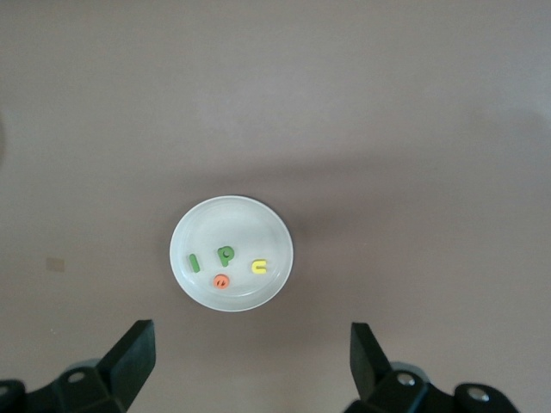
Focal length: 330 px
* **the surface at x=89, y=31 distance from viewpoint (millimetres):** 485
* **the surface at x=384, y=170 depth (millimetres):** 540
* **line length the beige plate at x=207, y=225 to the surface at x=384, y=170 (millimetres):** 301
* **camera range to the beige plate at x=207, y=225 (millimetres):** 548
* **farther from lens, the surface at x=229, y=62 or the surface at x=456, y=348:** surface at x=456, y=348
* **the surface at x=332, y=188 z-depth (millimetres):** 545
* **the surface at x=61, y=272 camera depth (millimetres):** 564
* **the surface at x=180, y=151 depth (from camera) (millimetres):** 525
